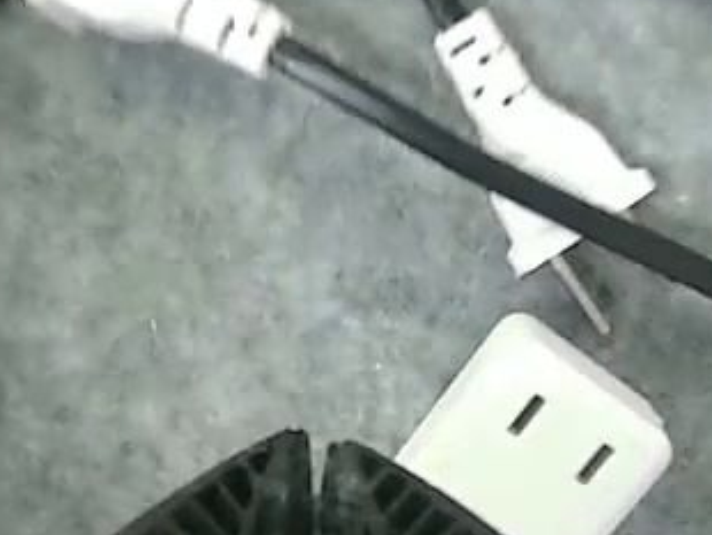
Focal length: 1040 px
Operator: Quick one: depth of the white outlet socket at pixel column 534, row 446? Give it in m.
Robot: That's 0.153m.
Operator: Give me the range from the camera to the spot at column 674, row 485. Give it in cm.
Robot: It's 17.3cm away.
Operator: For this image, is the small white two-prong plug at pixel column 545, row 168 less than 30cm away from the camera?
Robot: Yes.
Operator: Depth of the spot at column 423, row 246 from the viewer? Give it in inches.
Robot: Approximately 7.1in.
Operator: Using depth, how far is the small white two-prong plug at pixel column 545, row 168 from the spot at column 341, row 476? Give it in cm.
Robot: Looks like 6.8cm.
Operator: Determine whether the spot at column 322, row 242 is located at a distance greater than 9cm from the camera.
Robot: Yes.
